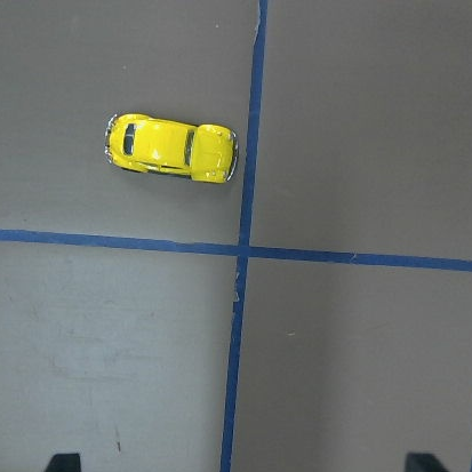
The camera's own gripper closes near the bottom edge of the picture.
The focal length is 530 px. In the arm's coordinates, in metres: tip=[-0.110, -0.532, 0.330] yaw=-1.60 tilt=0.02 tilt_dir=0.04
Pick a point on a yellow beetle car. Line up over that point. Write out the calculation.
Yellow beetle car: at (142, 143)
Going straight down, the gripper lands at: (211, 308)
Offset right in the image: about -0.058 m
Offset up in the image: about 0.147 m
Image right, in the arm's axes = (cos(yaw), sin(yaw)) = (cos(-1.60), sin(-1.60)) = (-0.029, -1.000)
Image up, in the arm's axes = (-sin(yaw), cos(yaw)) = (1.000, -0.029)
Move = offset right * image right + offset up * image up = -0.058 * (-0.029, -1.000) + 0.147 * (1.000, -0.029) = (0.149, 0.054) m
Goal = tip + move = (-0.110, -0.532) + (0.149, 0.054) = (0.039, -0.478) m
Distance to move = sqrt(0.149^2 + 0.054^2) = 0.158 m
Lined up to begin with (within 0.02 m)? 0.158 >= 0.02, so no
